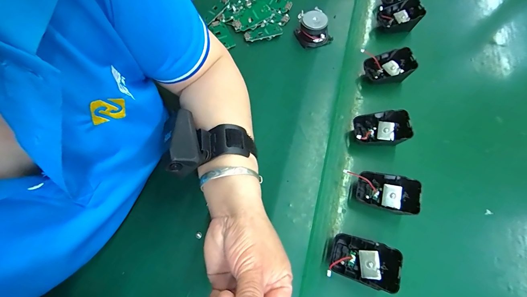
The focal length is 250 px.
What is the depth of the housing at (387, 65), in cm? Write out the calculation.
Edge pixels: (363, 69), (417, 63)
Real size: about 8.5 cm
Size in pixels = sqrt((417 - 363)^2 + (69 - 63)^2) = 54 px
Depth = focal length * real size / size in pixels = 250 * 8.5 / 54 = 39.4 cm
